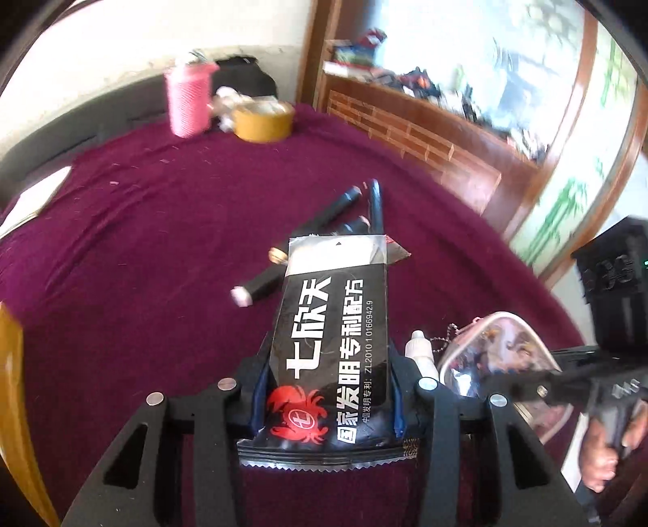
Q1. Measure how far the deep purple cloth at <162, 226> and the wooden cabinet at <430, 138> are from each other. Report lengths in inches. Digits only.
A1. 35.3

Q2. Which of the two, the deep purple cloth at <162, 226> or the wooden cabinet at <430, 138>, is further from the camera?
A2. wooden cabinet

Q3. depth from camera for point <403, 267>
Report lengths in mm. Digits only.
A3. 225

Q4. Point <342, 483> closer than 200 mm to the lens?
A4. yes

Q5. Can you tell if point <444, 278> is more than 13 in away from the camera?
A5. no

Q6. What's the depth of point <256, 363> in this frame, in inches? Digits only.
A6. 3.7

